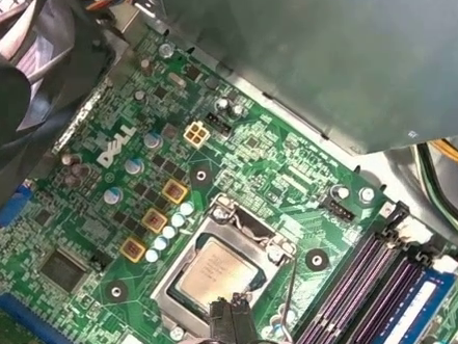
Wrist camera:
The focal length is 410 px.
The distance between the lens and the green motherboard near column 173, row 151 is 22.2 cm.
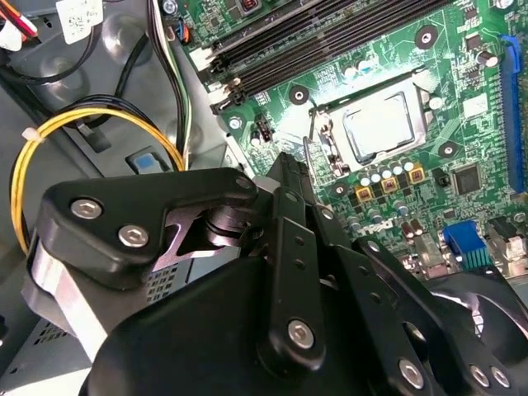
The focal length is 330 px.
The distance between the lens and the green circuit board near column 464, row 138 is 21.1 cm.
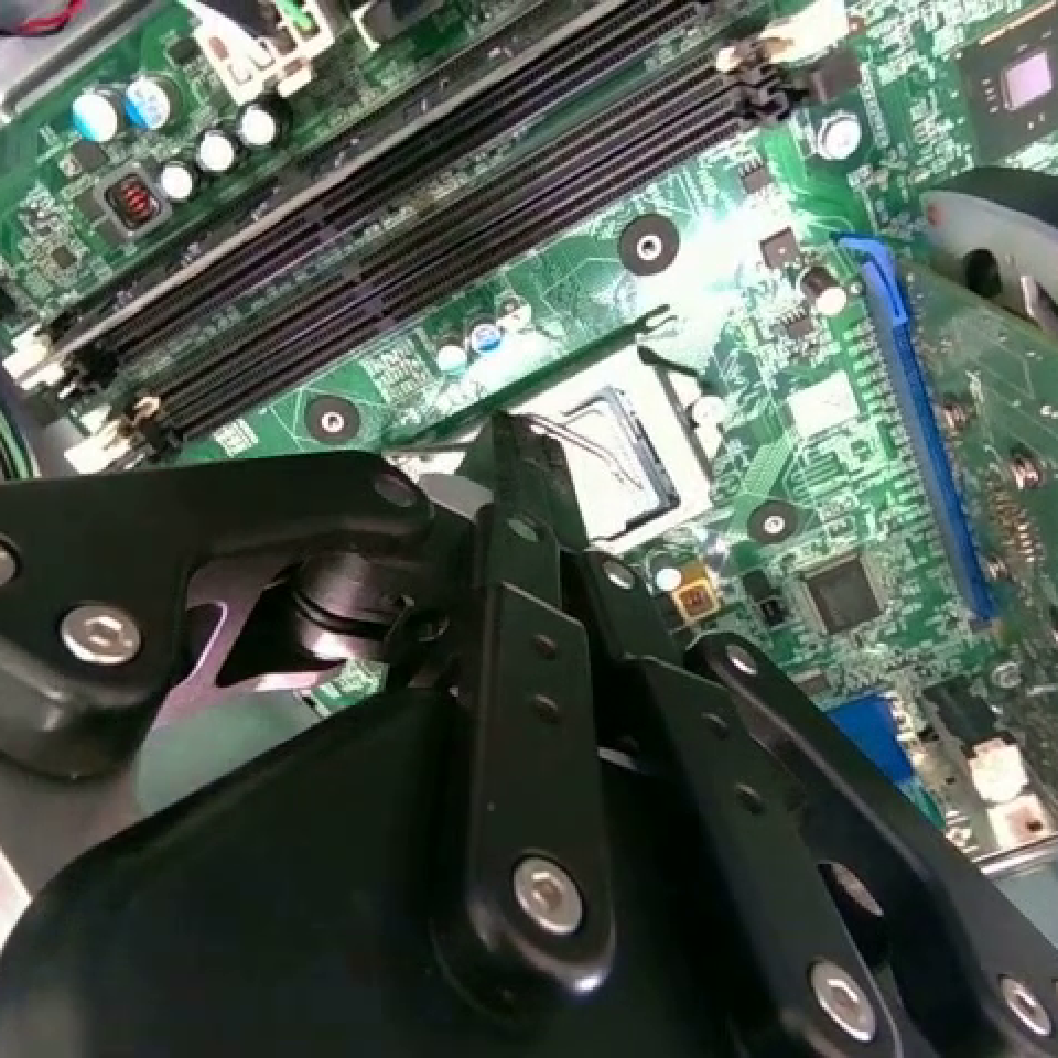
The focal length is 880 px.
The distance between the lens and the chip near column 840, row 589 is 21.8 cm.
